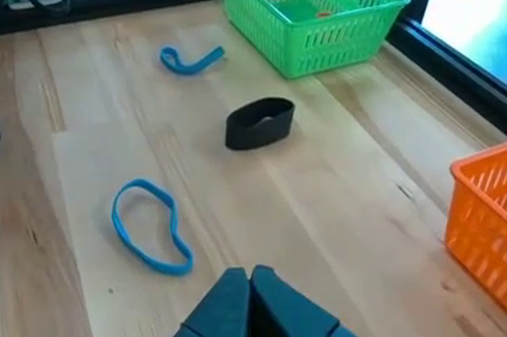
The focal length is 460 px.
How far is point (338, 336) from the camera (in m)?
0.070
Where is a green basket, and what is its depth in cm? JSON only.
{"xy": [307, 3], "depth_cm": 47.1}
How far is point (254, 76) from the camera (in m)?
0.389
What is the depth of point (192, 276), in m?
0.254
